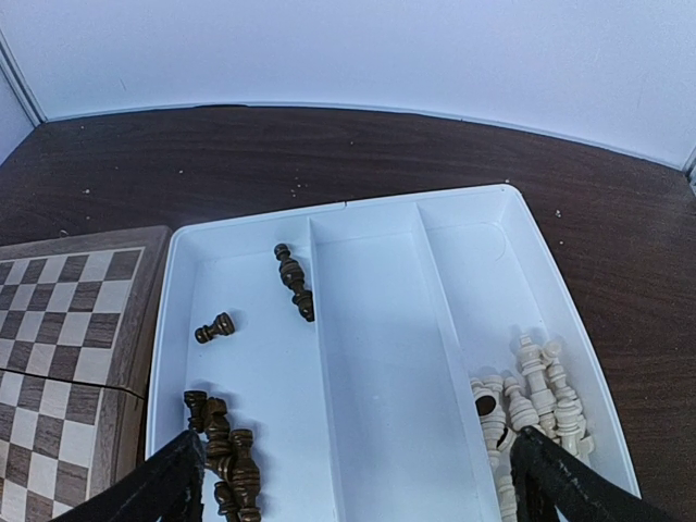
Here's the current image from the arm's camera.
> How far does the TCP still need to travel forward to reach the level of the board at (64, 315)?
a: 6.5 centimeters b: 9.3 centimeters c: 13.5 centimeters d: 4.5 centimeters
c
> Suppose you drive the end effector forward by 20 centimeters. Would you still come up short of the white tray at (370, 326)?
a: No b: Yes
a
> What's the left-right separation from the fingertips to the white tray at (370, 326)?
right by 0.9 centimeters
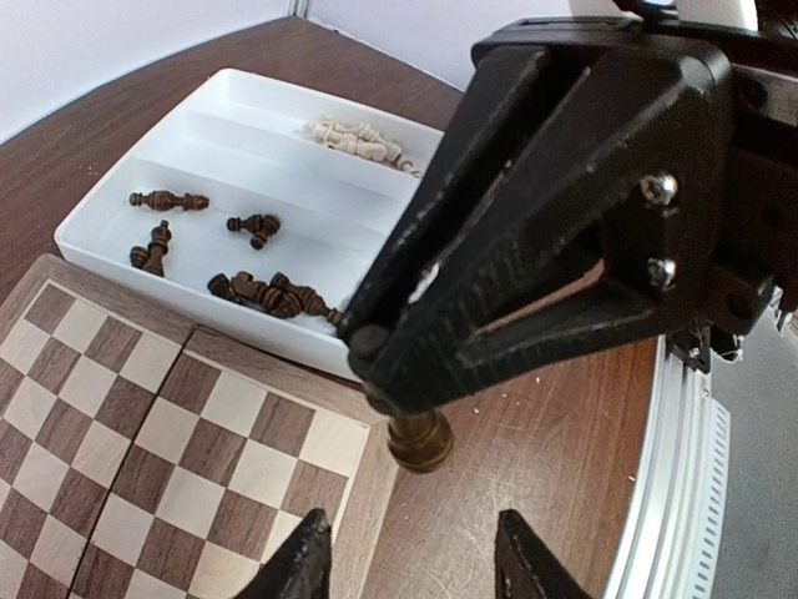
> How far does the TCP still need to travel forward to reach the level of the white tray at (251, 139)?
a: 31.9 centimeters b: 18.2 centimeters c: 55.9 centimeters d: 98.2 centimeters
a
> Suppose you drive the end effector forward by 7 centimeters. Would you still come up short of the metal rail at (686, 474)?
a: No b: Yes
b
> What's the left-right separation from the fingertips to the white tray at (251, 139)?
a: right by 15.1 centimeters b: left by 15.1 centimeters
b
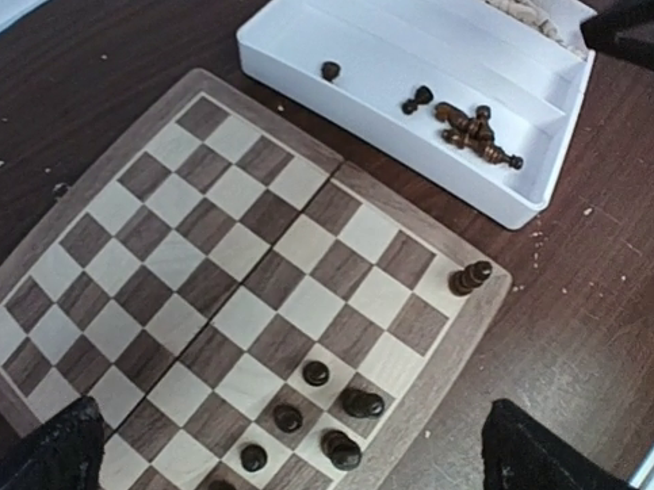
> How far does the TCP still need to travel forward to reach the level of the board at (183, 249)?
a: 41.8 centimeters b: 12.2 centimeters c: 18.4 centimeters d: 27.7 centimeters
c
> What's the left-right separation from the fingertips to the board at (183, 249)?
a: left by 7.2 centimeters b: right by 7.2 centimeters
a
